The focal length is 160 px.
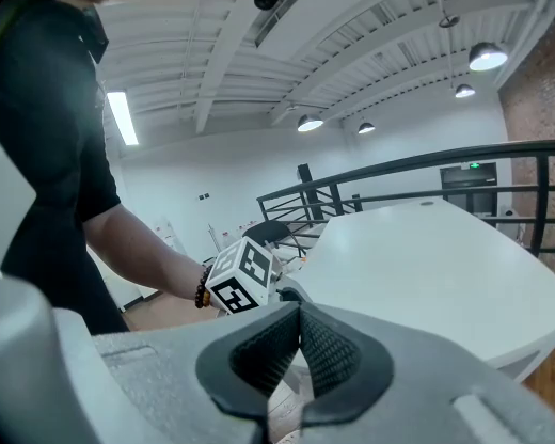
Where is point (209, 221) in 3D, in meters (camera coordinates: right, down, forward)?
(-1.474, -0.010, 3.437)

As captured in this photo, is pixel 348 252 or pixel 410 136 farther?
pixel 410 136

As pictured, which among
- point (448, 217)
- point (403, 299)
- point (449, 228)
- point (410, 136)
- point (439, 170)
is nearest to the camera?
point (403, 299)

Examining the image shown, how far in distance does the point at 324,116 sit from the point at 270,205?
3.382m

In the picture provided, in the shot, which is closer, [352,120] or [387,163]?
[387,163]

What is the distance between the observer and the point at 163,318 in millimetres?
2028

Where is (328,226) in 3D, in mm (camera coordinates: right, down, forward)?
(255, 25, 783)

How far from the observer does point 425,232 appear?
0.391 m

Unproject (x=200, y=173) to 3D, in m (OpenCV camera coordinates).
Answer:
(-1.674, -1.027, 3.286)

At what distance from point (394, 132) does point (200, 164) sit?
5.717m

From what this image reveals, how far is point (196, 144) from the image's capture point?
3.199m

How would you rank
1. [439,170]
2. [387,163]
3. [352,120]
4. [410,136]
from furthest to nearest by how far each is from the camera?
[352,120]
[410,136]
[439,170]
[387,163]

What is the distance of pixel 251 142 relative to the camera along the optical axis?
3755 millimetres

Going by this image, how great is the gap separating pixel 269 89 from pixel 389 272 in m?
3.859

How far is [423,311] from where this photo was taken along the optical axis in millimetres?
189

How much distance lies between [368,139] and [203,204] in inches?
219.10

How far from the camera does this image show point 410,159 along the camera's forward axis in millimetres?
726

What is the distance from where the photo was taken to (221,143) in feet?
11.263

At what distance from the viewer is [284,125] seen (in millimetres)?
4134

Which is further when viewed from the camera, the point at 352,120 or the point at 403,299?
the point at 352,120

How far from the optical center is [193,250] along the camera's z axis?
10.841ft

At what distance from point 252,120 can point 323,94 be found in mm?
1949

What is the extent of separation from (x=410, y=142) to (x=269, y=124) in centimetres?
436.3
